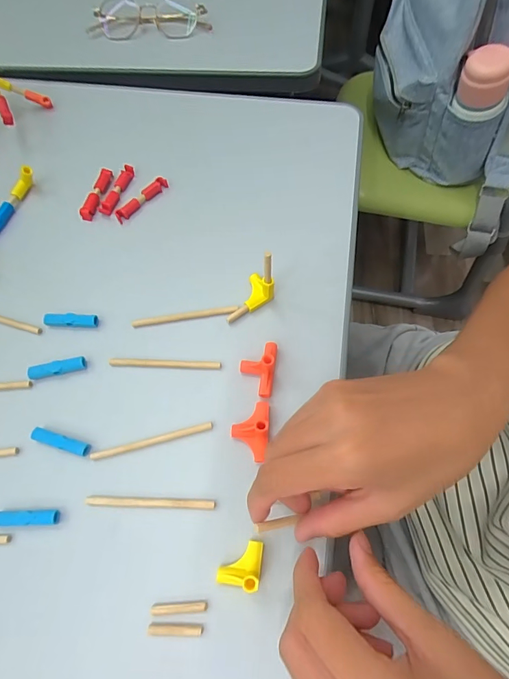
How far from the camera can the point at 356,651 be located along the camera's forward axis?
160 millimetres

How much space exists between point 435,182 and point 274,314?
0.627m

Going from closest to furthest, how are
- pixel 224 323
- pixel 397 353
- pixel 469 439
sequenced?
pixel 469 439
pixel 224 323
pixel 397 353

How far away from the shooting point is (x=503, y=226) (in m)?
0.731

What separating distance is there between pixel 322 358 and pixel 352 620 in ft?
0.546

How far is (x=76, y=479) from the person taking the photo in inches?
10.66

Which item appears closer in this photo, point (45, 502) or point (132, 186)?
point (45, 502)

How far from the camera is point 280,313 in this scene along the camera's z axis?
1.046 ft

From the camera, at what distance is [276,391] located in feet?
0.960

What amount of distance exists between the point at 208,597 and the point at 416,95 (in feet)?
2.442

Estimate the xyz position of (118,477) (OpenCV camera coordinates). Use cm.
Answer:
(-9.4, 9.6, 27.0)

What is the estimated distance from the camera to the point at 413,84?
637mm

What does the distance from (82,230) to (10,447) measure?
8.03 inches

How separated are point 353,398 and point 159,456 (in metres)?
0.150

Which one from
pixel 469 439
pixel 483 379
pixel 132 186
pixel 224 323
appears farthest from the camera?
pixel 132 186

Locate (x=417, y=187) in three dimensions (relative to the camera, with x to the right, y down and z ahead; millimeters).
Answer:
(322, -300, 770)

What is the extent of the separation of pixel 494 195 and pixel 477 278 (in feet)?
0.930

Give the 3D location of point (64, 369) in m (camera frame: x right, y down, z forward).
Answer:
(-0.147, 0.023, 0.301)

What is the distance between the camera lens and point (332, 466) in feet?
0.602

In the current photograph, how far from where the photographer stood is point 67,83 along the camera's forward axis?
0.462 metres

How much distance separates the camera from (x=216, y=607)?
0.237 metres

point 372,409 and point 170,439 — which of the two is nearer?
point 372,409

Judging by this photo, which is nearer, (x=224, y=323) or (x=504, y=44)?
(x=224, y=323)
